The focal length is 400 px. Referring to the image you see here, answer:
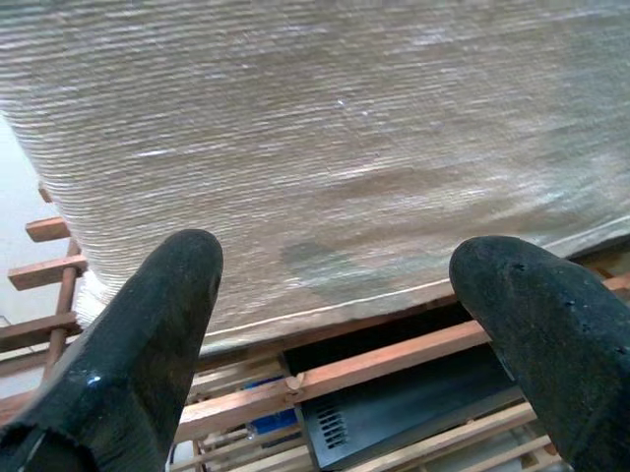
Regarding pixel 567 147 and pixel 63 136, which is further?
pixel 567 147

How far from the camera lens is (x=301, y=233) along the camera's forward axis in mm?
151

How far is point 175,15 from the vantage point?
3.67 inches

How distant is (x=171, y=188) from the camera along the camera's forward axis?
0.123 meters

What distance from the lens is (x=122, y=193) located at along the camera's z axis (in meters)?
0.120

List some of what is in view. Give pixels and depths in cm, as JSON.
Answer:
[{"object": "cloth", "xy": [326, 128], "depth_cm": 12.3}]

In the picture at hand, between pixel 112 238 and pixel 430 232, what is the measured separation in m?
0.125

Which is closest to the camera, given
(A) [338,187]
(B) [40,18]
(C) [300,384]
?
(B) [40,18]

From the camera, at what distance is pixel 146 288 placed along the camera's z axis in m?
0.069

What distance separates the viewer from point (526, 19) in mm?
118

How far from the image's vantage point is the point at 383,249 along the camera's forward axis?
6.74 inches

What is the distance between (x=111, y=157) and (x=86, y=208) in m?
0.022

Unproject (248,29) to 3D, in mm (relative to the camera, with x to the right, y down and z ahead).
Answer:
(-16, -49, 99)

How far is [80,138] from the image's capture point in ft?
0.349

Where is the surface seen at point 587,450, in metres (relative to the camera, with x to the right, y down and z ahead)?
(0.044, 0.036, 0.062)

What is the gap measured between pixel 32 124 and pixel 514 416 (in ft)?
1.350

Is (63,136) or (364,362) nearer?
(63,136)

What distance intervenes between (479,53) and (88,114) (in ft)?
0.376
